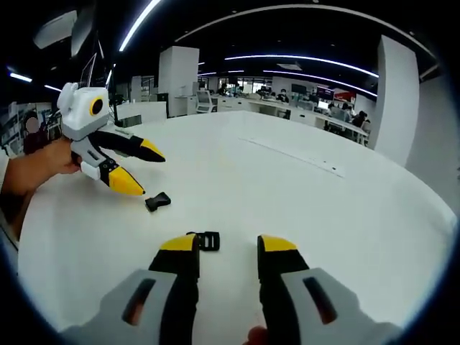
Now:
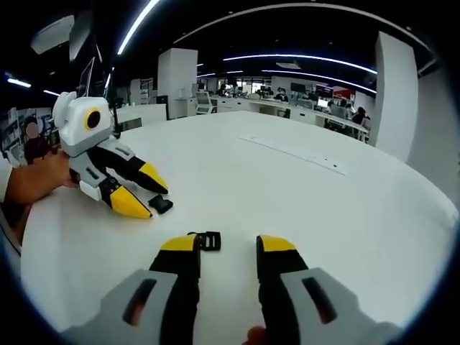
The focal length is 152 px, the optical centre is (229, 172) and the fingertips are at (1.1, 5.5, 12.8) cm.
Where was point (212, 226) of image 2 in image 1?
[211, 226]
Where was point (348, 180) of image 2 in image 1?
[347, 182]
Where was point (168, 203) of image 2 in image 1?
[166, 199]
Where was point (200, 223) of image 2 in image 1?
[198, 222]
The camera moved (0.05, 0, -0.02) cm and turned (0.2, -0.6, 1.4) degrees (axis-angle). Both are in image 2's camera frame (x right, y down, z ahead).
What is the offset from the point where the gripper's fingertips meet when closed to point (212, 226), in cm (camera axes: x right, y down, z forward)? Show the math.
In image 1: (211, 226)
Lens distortion: small
Corrected for the turn = (211, 226) rotated by (-0.2, 0.6, -1.4) degrees = (214, 227)
Parallax in x = 214 − 212 = 2 px, too small to triangulate
Depth by eye ≈ 15.0 cm
Right of the camera ≈ -1.8 cm
Down from the camera ≈ 5.6 cm
Offset = (right, down, depth) − fingertips = (-1.8, 5.6, 15.0) − (1.1, 5.5, 12.8) = (-2.9, 0.1, 2.2) cm
Would closing now pinch that exact spot? no
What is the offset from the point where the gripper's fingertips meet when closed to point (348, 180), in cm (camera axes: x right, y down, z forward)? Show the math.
In image 1: (347, 182)
Lens distortion: too large to triangulate
Depth by eye ≈ 23.4 cm
Right of the camera ≈ 23.7 cm
Down from the camera ≈ 1.6 cm
Offset = (right, down, depth) − fingertips = (23.7, 1.6, 23.4) − (1.1, 5.5, 12.8) = (22.6, -3.9, 10.6) cm
Would closing now pinch that exact spot? no
